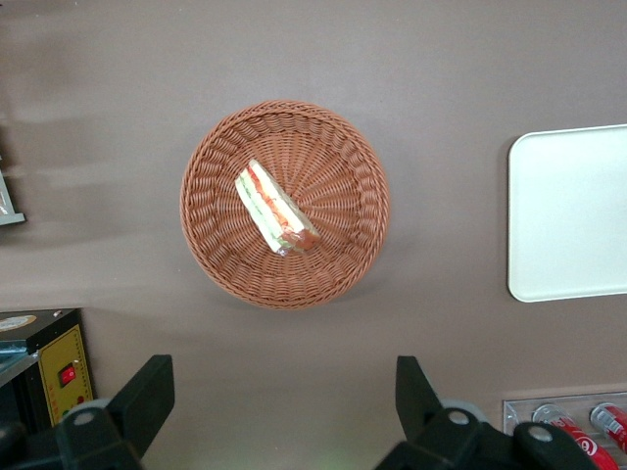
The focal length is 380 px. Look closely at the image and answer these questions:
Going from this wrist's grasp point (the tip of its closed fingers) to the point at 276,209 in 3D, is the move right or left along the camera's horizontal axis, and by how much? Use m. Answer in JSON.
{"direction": "left", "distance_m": 0.038}

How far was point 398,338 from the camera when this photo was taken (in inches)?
24.66

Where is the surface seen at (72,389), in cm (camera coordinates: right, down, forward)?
(-37.3, 22.8, 57.7)

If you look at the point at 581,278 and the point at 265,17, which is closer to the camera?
the point at 265,17

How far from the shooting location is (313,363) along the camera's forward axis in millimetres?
634

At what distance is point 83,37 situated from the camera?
21.10 inches

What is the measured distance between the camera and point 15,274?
0.600m

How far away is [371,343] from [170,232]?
36.8cm

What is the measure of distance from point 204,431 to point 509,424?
20.92 inches

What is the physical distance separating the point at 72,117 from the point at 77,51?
0.092 metres

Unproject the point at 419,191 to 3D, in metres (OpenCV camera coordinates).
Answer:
(0.159, -0.075, 0.581)

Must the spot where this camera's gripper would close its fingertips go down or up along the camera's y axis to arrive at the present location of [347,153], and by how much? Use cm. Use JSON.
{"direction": "up", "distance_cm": 17.7}

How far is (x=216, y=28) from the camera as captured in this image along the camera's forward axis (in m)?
0.535

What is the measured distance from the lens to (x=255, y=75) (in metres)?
0.547

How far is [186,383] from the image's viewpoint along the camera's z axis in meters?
0.638

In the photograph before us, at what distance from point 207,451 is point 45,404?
0.272 m

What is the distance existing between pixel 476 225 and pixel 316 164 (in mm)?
267

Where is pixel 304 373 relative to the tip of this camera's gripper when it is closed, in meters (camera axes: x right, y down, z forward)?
(-0.008, 0.172, 0.473)

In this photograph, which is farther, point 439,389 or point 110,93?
point 439,389

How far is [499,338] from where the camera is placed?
62.9 centimetres

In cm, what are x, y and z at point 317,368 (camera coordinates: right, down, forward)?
(0.3, 21.5, 63.5)

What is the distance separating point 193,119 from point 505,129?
0.464 m

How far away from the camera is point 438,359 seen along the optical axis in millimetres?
635

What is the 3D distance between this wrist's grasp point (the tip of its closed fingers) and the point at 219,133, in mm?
417

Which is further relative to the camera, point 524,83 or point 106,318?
point 106,318
